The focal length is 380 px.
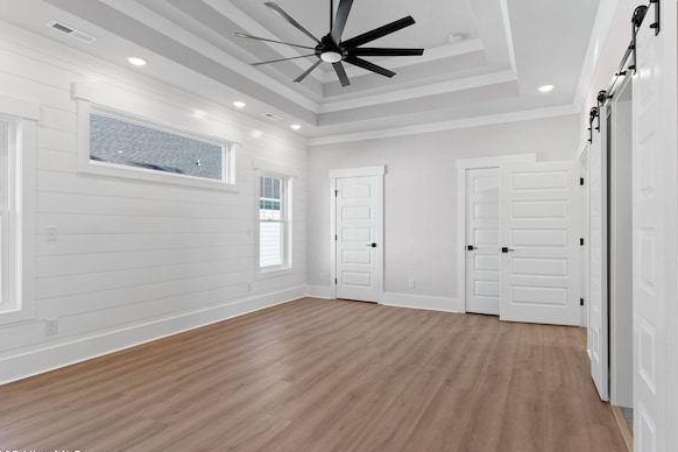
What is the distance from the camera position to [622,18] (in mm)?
2297

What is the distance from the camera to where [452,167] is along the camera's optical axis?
556 centimetres

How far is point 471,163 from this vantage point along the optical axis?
539 centimetres

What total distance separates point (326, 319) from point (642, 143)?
4.07 meters

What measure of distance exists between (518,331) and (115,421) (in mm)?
4077

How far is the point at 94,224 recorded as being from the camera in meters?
3.64

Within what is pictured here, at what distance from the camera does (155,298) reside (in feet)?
13.7

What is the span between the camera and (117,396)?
2.75m

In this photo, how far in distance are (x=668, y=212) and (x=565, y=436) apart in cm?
163

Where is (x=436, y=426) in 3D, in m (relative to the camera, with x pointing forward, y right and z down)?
(2.30, 0.60, 1.24)

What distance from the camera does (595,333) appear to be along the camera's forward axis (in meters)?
2.83

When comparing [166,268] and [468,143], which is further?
[468,143]

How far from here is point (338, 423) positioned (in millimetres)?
2356

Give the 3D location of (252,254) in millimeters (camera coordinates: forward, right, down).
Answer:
(5526, -1260, 418)

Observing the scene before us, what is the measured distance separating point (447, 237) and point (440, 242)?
14cm

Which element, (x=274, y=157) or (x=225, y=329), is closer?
(x=225, y=329)

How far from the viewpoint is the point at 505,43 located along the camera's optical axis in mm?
3953

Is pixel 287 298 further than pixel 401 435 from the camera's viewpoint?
Yes

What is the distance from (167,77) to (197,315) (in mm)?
2728

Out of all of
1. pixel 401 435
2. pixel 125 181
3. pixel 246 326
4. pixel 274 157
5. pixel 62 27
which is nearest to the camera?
pixel 401 435

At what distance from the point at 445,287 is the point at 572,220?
1900mm

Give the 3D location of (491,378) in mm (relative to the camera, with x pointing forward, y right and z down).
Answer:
(3055, 1251, 1250)

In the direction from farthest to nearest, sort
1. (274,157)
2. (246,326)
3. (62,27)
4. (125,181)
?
(274,157) → (246,326) → (125,181) → (62,27)
